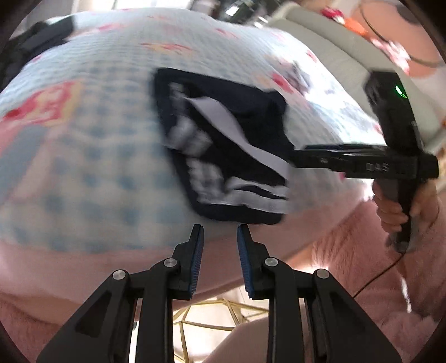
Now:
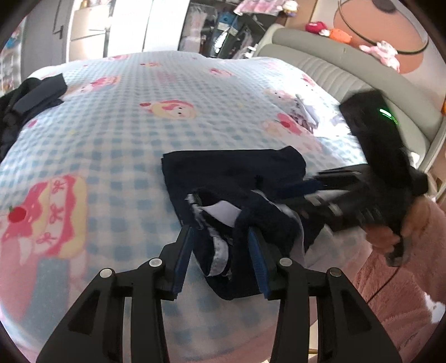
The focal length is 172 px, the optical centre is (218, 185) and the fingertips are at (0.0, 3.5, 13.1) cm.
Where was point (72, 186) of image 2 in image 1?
[68, 88]
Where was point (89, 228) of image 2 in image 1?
[74, 113]
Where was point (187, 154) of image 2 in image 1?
[178, 71]
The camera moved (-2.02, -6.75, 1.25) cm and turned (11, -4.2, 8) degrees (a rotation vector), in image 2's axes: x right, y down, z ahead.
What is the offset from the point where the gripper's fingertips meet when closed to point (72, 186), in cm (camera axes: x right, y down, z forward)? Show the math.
Same point in image 1: (68, 88)
Lens distortion: too large to triangulate
Depth by eye ≈ 14.1 cm
Right of the camera ≈ -16.6 cm
Down from the camera ≈ 0.2 cm
Offset = (right, down, depth) - fingertips = (-16.6, 0.2, 14.1) - (0.0, 3.5, 13.1) = (-16.6, -3.3, 1.0) cm
Would the fingertips close on that exact spot? no
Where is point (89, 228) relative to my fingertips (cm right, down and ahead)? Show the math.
Same point in image 1: (74, 113)
Lens distortion: too large to triangulate
Depth by eye ≈ 12.2 cm
Right of the camera ≈ -12.0 cm
Down from the camera ≈ 4.0 cm
Offset = (right, down, depth) - fingertips = (-12.0, 4.0, 12.2) - (0.0, 3.5, 13.1) = (-12.0, 0.5, -0.9) cm
Would the fingertips close on that exact spot? no
